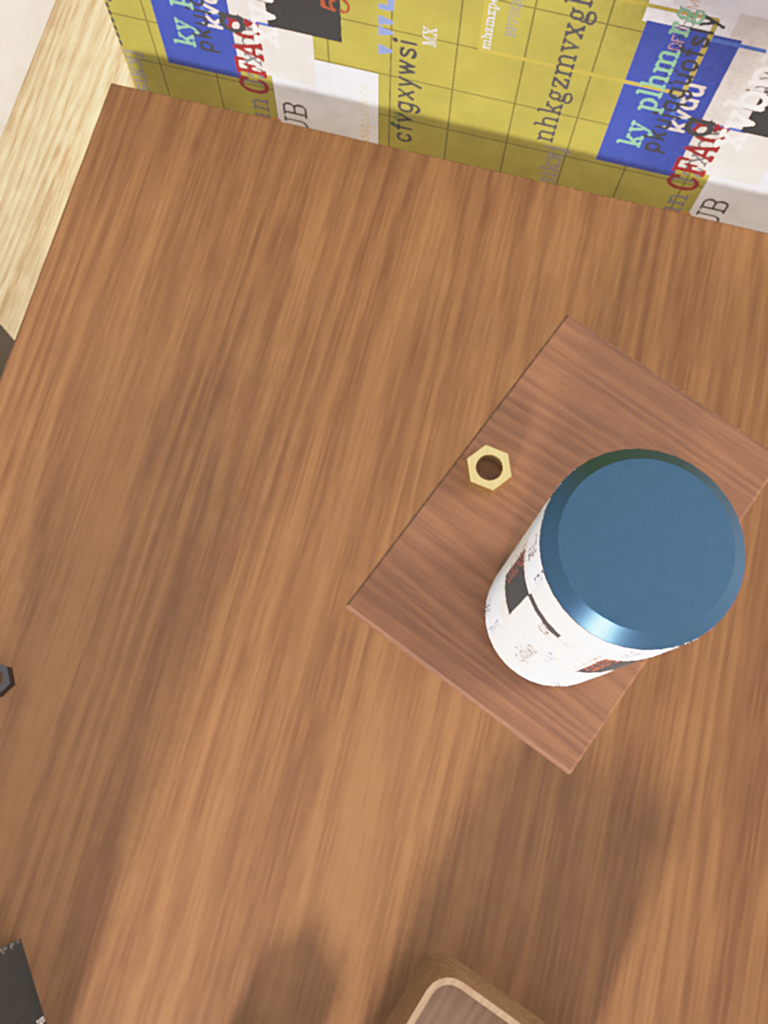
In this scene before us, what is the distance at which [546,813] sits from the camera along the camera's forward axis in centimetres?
60.4

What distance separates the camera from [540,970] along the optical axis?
0.583 meters

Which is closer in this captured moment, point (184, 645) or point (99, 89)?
point (184, 645)

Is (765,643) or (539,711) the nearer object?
(539,711)

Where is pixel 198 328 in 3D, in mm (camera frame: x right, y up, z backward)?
(-129, 128, -681)

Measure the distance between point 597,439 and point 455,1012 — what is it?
37.2 cm

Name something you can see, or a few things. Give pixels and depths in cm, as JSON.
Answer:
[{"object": "nut", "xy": [492, 457], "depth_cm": 38.7}]

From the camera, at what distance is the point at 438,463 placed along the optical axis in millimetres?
659

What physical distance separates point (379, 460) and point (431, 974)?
0.315 meters

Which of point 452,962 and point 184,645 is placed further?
point 184,645

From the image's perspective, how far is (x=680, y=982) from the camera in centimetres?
58.2

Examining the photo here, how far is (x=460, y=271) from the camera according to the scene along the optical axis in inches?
27.30

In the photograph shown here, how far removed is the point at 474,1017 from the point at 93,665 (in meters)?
0.314

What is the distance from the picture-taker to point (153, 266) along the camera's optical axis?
27.25 inches

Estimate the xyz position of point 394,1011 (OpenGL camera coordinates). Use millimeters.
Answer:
(6, -291, -568)

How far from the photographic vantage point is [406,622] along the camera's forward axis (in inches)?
14.81

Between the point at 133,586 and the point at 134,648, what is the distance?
40 mm

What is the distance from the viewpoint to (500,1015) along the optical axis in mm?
514
